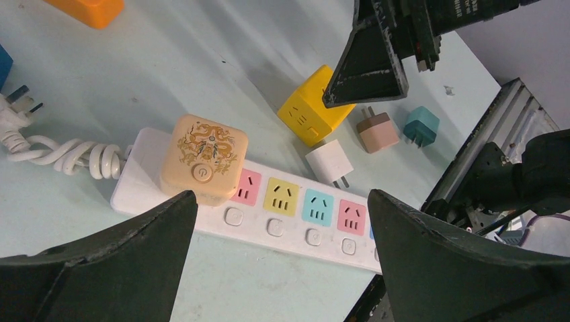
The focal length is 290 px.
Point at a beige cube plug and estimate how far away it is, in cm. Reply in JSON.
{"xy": [202, 164], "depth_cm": 21.1}
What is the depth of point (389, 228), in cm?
11.9
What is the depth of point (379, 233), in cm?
13.1
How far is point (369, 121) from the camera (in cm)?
37.5
